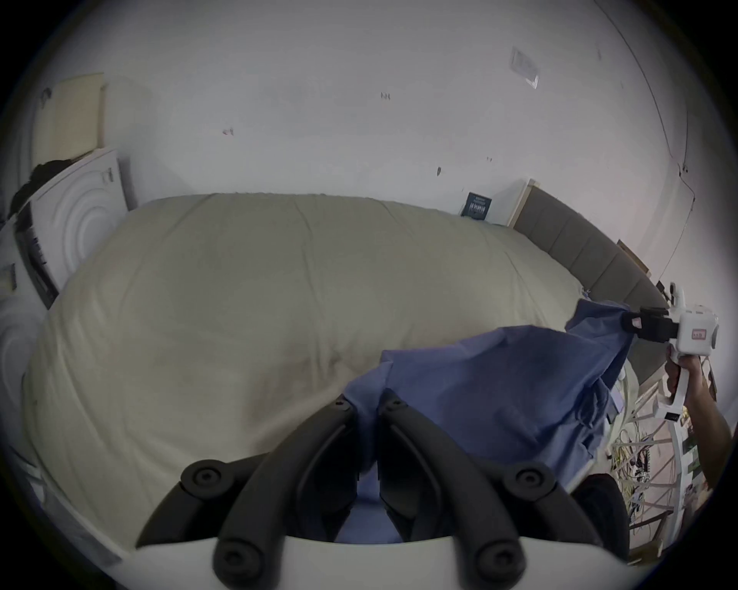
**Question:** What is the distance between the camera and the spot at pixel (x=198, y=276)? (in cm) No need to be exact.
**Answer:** 37 centimetres

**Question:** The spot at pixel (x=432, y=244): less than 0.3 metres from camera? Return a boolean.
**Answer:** false

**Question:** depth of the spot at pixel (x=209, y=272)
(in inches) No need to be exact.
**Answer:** 15 inches

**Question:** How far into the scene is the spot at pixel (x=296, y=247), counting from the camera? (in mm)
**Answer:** 504 millimetres

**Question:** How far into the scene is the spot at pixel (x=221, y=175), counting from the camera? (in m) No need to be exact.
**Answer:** 0.73 metres

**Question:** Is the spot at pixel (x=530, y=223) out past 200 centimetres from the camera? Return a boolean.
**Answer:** false

